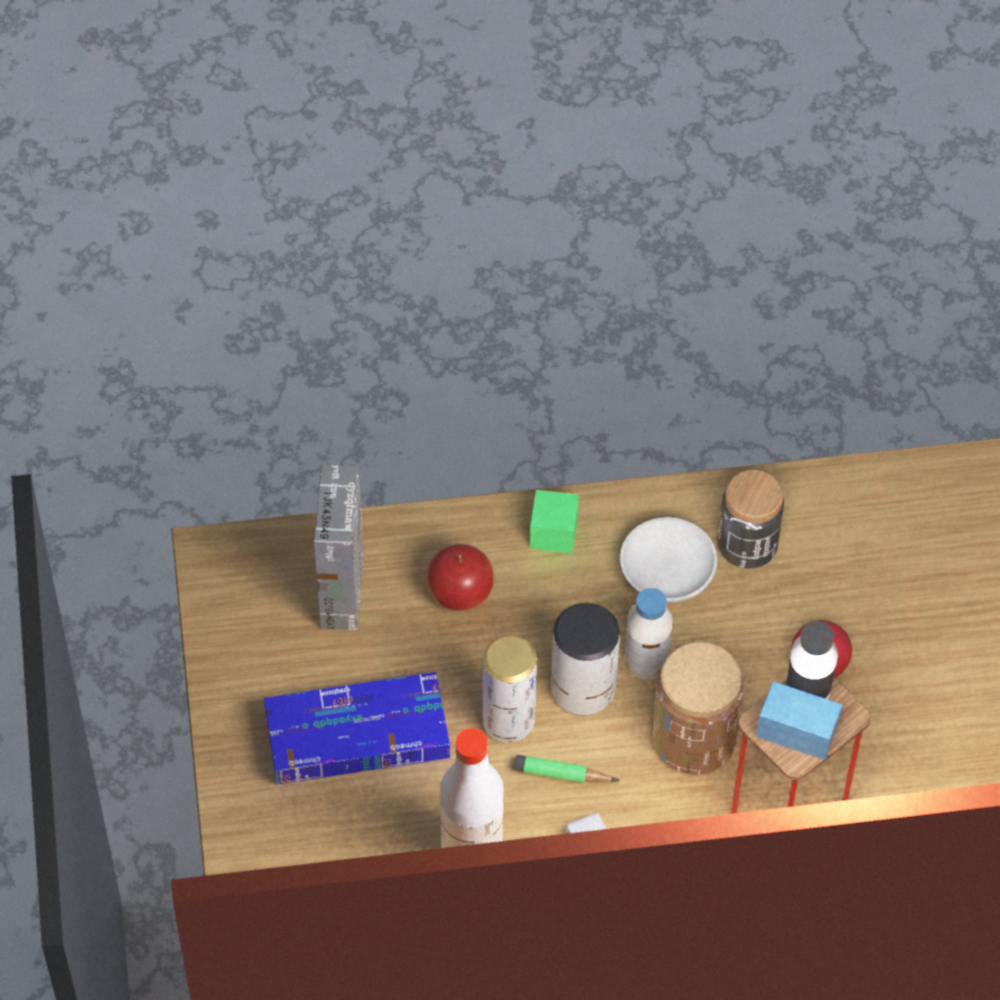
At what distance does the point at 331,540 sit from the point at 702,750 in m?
0.421

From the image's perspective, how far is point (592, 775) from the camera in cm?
333.1

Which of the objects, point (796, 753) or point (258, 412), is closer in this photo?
point (796, 753)

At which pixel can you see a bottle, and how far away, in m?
(648, 634), 3.330 m

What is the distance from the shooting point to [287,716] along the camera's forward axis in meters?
3.344

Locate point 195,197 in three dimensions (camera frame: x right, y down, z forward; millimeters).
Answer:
(-443, -440, 4863)

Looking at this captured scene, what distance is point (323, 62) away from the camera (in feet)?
16.395

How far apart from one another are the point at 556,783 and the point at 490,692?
0.127 m

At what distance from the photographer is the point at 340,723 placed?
3340 millimetres

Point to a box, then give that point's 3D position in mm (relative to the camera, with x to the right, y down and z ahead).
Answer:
(357,728), at (-142, 228, 3337)

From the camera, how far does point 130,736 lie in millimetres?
4396

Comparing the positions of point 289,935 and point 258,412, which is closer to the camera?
point 289,935

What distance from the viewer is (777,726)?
3115 mm

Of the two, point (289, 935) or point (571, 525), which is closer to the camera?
point (289, 935)

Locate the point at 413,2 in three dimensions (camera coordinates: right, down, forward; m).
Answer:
(-0.131, -0.754, 5.060)

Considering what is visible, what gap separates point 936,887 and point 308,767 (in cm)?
75.2

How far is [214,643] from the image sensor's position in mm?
3424

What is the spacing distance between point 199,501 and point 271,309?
1.095ft

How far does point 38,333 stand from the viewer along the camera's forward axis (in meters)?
4.734
